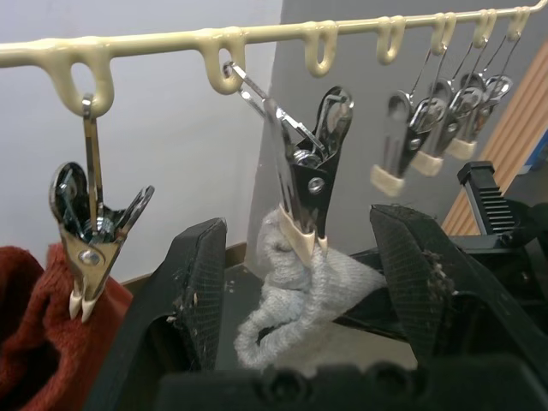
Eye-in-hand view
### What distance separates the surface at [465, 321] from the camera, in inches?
about 2.6in

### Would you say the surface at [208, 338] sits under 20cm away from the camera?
yes

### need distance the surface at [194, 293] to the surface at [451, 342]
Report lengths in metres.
about 0.054m

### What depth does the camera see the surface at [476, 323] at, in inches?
about 2.6in

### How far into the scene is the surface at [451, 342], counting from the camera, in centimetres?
about 6.9cm

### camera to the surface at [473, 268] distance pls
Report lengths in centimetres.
about 6.9cm

